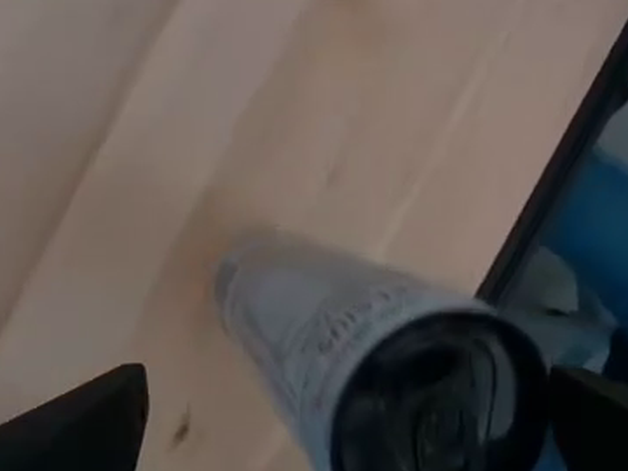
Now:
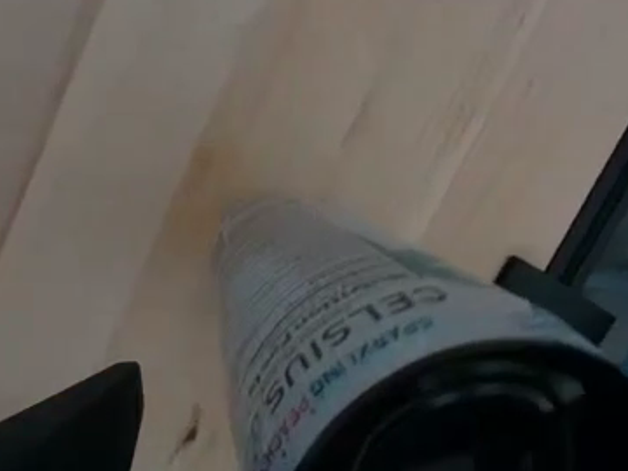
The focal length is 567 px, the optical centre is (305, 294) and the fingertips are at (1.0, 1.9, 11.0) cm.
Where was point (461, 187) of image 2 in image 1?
[411, 225]
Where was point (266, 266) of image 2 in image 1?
[280, 281]
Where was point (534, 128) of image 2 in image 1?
[468, 181]
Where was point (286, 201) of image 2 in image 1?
[283, 232]
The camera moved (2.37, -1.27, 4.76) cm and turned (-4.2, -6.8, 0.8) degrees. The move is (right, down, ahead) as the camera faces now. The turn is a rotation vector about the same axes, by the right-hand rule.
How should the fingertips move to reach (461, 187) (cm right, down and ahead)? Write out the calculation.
In image 1: (411, 225)
Lens distortion: small
Without the rotation = (411, 225) rotated by (4.2, 6.8, -0.8) degrees = (483, 178)
Disparity in x = 483 - 461 = 22 px
Pixels from centre = 483 - 305 = 178 px
Depth = (focal length * move right - pixels from centre * move ahead) / disparity = (567 * 2.37 - 178 * 4.76) / 22 = (1343.79 - 847.28) / 22 = 496.51 / 22 = 22.6 cm
Right of the camera = (x - centre x) * depth / focal length = (461 - 305) * 22.6 / 567 = 6.2 cm
Down from the camera = (y - centre y) * depth / focal length = (187 - 294) * 22.6 / 567 = -4.3 cm
From the fingertips = (right, down, depth) - fingertips = (6.2, -4.3, 22.6) - (1.0, 1.9, 11.0) = (5.2, -6.2, 11.6) cm
Between the fingers? no
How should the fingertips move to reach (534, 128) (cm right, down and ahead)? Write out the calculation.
In image 1: (468, 181)
Lens distortion: small, but the parallax is too slight for a reliable depth
Estimated depth ~ 22.8 cm
Right of the camera ~ 9.3 cm
Down from the camera ~ -6.8 cm
From the fingertips = (right, down, depth) - fingertips = (9.3, -6.8, 22.8) - (1.0, 1.9, 11.0) = (8.3, -8.7, 11.8) cm
Between the fingers? no
